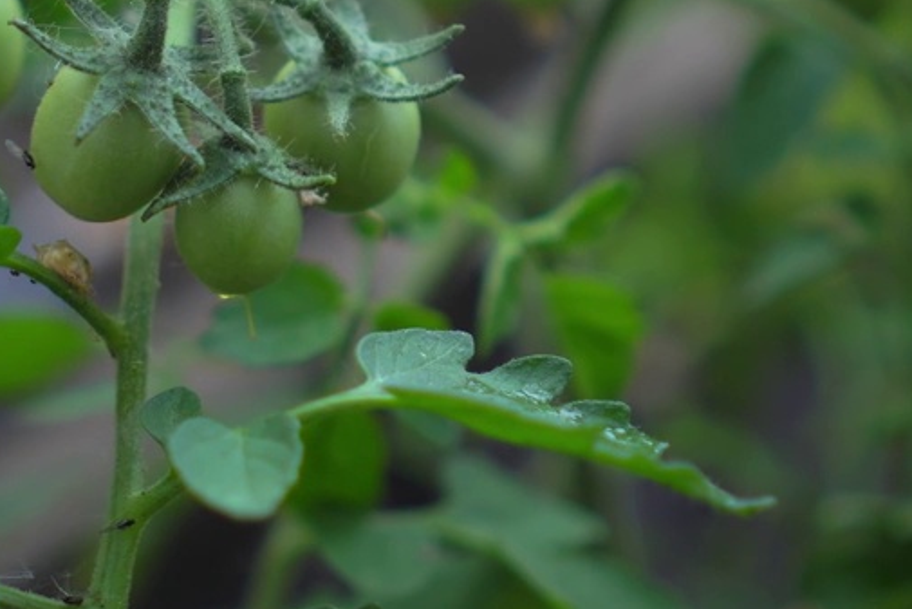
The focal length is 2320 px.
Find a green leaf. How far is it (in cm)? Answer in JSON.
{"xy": [521, 405], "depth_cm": 27.1}
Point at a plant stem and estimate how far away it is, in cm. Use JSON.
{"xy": [129, 445], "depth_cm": 29.0}
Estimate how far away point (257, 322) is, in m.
0.341
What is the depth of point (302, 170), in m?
0.291
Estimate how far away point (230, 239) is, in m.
0.286
